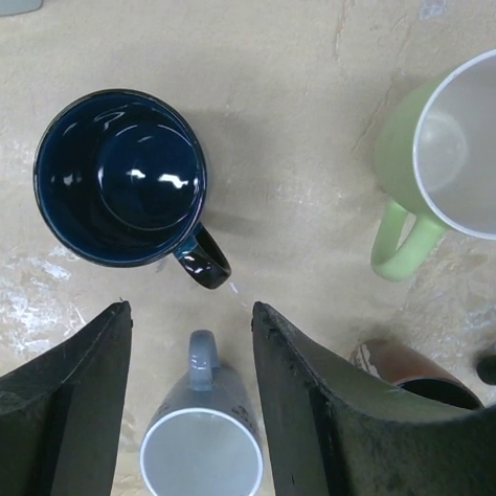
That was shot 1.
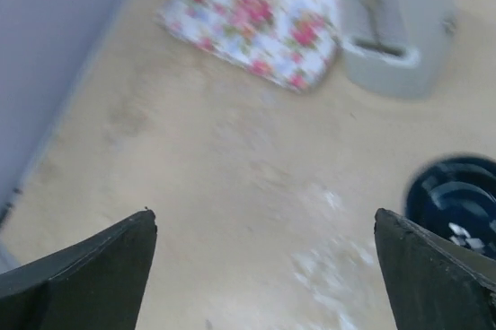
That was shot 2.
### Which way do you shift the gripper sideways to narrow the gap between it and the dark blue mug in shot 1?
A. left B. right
A. left

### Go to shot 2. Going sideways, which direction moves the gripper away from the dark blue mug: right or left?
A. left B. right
A. left

